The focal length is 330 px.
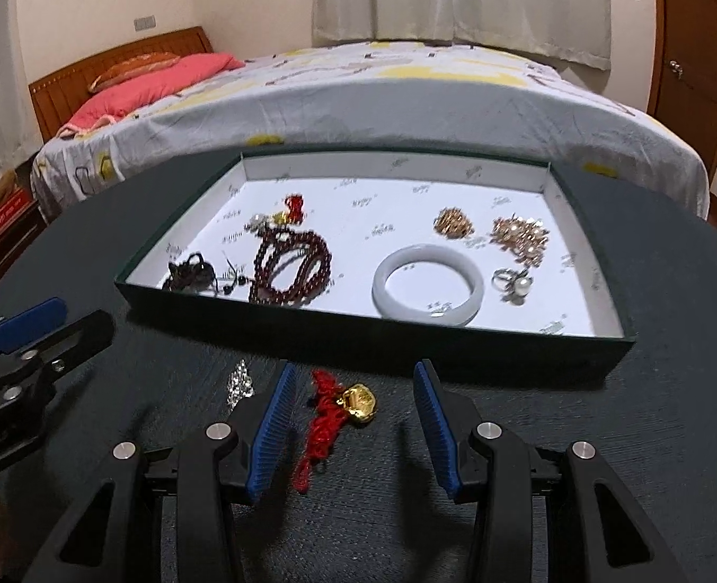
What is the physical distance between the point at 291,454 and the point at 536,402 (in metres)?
0.124

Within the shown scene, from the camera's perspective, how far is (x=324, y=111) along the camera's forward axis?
47.4cm

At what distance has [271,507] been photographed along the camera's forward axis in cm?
11.9

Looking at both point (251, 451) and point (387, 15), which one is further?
point (387, 15)

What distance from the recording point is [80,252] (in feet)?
0.990

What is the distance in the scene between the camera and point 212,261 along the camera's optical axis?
245 millimetres

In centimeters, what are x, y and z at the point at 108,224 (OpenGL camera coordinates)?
(-34.4, 9.1, -34.6)

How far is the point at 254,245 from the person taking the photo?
25.3cm

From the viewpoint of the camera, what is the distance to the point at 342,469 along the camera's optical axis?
0.132 metres

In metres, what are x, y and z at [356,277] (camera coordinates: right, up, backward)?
(-0.001, 0.009, -0.216)

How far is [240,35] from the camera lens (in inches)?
60.23

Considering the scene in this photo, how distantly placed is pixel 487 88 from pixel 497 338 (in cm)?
42.6

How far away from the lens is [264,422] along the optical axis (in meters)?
0.081

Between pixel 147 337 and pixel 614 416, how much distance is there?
29.8cm

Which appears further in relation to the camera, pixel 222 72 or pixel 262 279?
pixel 222 72

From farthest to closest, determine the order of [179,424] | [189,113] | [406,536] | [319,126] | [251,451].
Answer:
[189,113] → [319,126] → [179,424] → [406,536] → [251,451]

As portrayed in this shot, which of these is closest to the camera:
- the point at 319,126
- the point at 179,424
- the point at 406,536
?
the point at 406,536

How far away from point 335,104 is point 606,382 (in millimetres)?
512

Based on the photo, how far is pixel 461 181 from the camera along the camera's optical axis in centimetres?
29.4

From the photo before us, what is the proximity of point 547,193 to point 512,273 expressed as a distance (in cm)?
12.8

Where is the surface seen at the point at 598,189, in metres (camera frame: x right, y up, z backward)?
(0.309, 0.130, -0.321)

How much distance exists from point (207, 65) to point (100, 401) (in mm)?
1587

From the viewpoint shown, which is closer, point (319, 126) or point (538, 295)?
point (538, 295)
